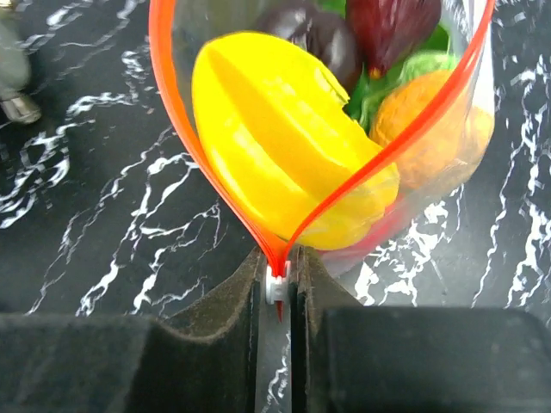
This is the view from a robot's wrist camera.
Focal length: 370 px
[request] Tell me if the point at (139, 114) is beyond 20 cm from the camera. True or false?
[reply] true
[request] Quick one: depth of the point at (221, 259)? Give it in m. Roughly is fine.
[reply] approximately 0.33 m
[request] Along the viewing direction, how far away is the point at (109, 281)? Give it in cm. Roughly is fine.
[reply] approximately 32 cm
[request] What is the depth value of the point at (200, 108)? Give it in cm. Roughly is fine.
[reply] approximately 13 cm
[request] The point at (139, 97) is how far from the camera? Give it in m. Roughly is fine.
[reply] approximately 0.39 m
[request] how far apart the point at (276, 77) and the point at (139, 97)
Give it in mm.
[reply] approximately 299 mm
